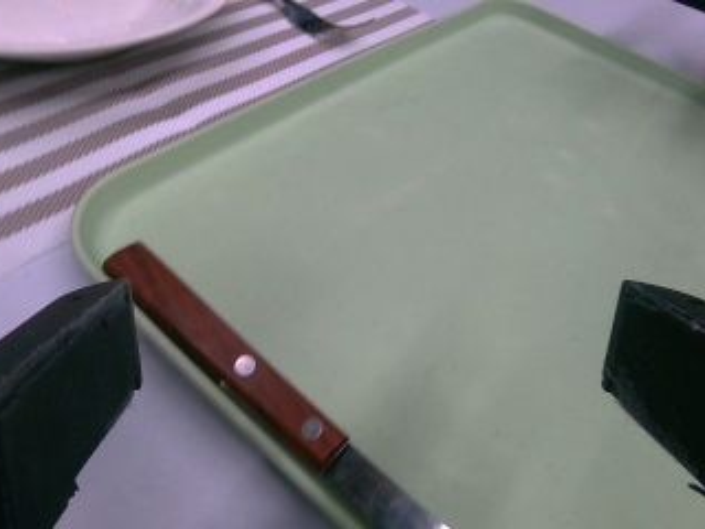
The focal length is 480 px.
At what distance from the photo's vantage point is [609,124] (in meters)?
0.305

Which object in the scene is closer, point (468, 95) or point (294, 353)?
point (294, 353)

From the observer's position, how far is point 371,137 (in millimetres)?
247

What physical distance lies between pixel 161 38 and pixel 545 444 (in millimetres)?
278

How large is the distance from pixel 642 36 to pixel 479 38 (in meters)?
0.171

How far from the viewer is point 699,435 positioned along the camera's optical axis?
72 millimetres

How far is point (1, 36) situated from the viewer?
0.755ft

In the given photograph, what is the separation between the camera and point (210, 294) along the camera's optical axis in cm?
17.0

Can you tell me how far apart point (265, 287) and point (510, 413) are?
0.095 m

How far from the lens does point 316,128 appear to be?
243 millimetres

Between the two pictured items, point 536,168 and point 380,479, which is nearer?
point 380,479

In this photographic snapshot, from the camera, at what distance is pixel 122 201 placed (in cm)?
18.3

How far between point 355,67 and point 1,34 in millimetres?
184

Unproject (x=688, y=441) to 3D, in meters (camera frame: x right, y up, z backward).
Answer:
(0.051, -0.027, -0.074)

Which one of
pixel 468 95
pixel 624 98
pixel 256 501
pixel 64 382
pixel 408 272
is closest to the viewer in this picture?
pixel 64 382

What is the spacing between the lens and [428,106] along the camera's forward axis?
27.7 cm

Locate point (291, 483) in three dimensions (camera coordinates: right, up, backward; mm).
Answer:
(-18, -63, -137)

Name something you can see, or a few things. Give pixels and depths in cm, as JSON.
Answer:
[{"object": "knife", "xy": [236, 362], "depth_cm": 13.8}, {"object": "green tray", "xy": [479, 221], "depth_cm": 22.2}]
